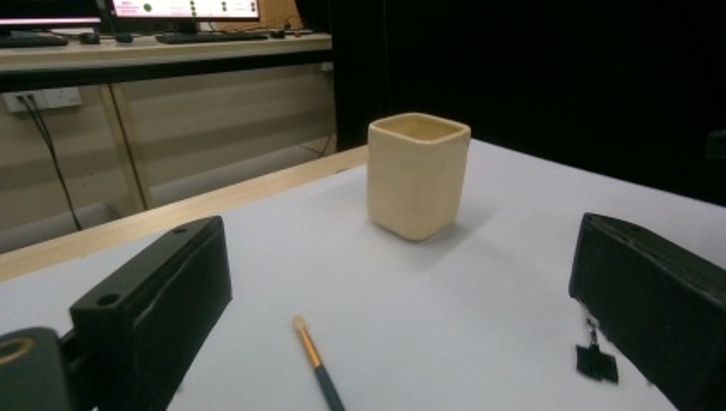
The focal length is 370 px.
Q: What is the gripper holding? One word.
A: Nothing
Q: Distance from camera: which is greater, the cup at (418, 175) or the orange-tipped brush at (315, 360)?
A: the cup
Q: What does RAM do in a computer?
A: RAM temporarily stores the data and programs a computer is currently using.
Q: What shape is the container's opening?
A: Its opening is a square with rounded corners.
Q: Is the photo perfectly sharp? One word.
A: No
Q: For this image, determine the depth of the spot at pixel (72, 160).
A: approx. 1.201 m
